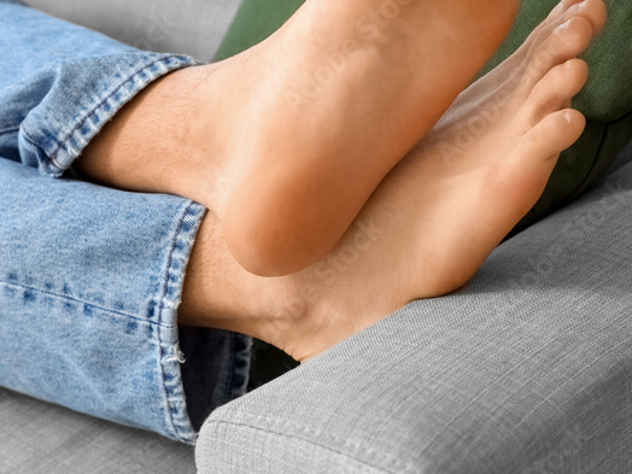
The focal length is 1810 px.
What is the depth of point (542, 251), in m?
1.08
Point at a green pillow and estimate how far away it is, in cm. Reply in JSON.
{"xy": [610, 52], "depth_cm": 114.8}
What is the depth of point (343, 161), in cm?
107.9
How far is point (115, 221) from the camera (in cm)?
112.9
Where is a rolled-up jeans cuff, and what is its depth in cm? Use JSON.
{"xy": [197, 349], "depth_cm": 117.3}
